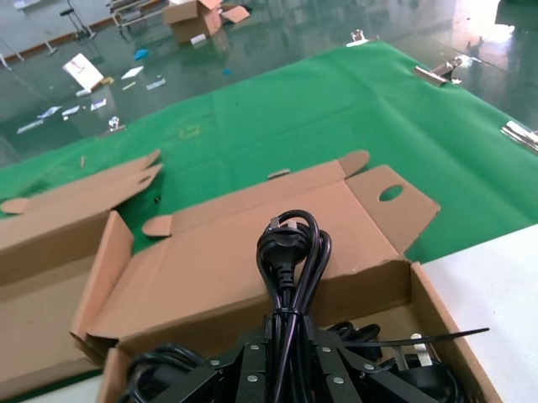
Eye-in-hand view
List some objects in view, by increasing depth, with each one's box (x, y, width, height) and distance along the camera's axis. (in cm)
1. open cardboard box: [71, 151, 384, 252], 29.6 cm
2. green cloth: [0, 42, 538, 220], 41.3 cm
3. open cardboard box: [0, 151, 161, 249], 43.2 cm
4. metal binder clip: [414, 57, 48, 29], 53.2 cm
5. metal binder clip: [346, 29, 33, 18], 74.0 cm
6. open cardboard box: [162, 0, 60, 43], 381.4 cm
7. blue plastic scrap: [134, 49, 15, 12], 440.6 cm

